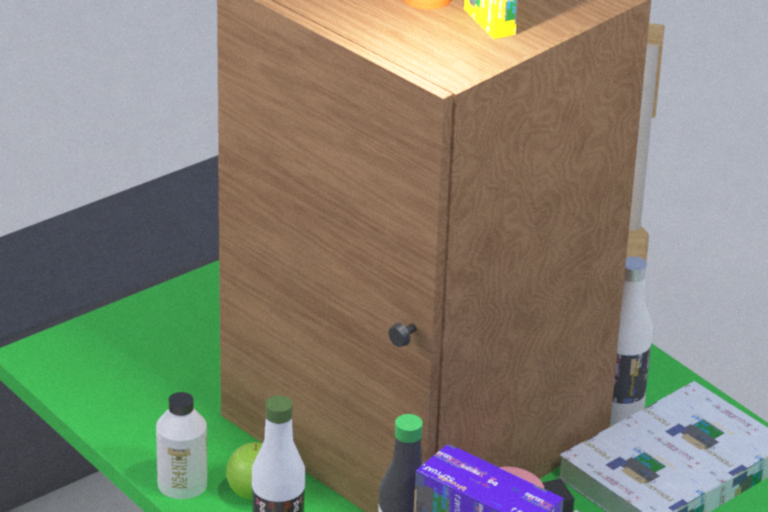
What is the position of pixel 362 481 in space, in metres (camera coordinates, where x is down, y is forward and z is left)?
(0.267, 3.022, 0.025)

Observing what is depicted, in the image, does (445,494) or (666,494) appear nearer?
(445,494)

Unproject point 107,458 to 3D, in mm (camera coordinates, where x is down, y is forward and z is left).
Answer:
(247, 3118, 338)

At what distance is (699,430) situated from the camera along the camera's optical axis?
3.140m

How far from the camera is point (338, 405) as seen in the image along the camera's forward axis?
2.997m

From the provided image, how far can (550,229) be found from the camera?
289.1cm

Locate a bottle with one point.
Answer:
[632,345]

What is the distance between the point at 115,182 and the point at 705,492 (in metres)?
2.535

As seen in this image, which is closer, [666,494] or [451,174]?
[451,174]

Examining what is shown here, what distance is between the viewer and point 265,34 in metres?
2.825

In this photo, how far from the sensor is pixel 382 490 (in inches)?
112.45

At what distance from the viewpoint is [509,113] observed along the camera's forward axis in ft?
8.978

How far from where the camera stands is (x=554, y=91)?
278.1cm

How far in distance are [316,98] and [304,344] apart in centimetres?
34.1

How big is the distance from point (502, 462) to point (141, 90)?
2.793m

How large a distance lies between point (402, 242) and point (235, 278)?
1.083 ft

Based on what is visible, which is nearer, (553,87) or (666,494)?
(553,87)

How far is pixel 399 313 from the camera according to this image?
2.843 m
